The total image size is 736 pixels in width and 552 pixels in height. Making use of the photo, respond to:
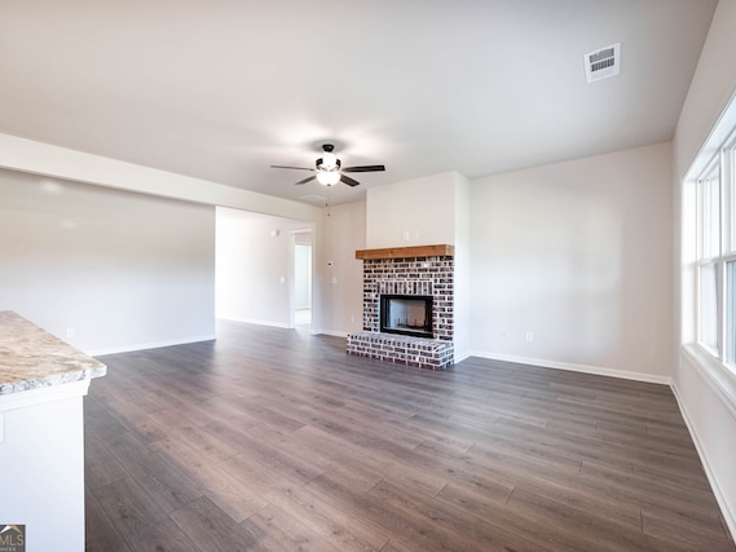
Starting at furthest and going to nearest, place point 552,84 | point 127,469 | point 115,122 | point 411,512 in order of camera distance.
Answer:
point 115,122
point 552,84
point 127,469
point 411,512

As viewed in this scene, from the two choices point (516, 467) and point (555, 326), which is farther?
point (555, 326)

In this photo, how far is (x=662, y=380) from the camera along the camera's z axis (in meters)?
3.85

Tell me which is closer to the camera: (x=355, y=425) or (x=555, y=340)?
(x=355, y=425)

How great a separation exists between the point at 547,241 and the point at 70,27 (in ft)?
16.4

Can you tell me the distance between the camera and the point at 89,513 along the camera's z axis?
168 centimetres

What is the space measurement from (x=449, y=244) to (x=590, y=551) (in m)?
3.61

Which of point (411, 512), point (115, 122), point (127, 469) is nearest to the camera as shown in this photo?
point (411, 512)

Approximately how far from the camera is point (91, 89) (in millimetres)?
2631

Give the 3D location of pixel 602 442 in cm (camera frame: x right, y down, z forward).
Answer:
(170, 122, 252)

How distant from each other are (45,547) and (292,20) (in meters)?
2.61

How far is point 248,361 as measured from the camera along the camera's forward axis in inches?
185

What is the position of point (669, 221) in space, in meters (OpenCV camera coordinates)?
(3.30, -0.60, 3.82)

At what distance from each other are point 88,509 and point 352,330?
5.15 m

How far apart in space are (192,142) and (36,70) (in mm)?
1381

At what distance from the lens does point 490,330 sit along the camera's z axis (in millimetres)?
4986

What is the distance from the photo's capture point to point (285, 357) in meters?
4.98

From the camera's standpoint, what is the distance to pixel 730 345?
2.18 m

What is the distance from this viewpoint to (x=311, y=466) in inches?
84.9

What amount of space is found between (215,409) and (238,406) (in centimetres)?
20

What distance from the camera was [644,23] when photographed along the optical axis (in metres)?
2.04

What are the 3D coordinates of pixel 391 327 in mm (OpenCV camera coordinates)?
(369, 845, 5524)

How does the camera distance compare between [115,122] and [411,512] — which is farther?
[115,122]
